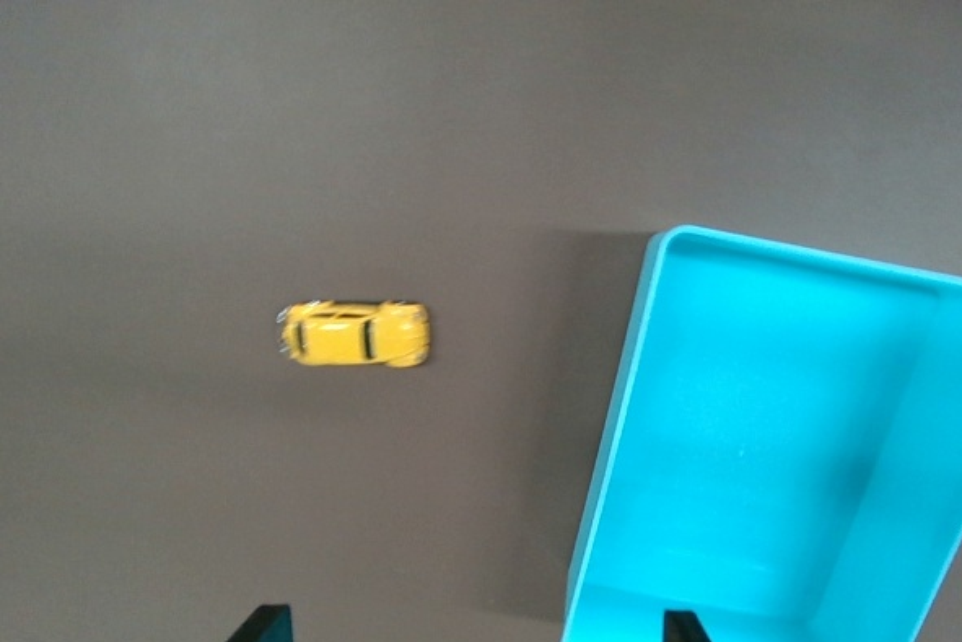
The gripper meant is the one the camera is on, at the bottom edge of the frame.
The in-plane displacement between the gripper axis and the turquoise bin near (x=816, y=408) amounts to 24.2 centimetres right and 1.0 centimetres up.
To aim directly at the yellow beetle car, the end effector must shift, in its own camera frame, up.
From the lens, the turquoise bin is about 49.1 centimetres away.
The yellow beetle car is positioned to the gripper's left.
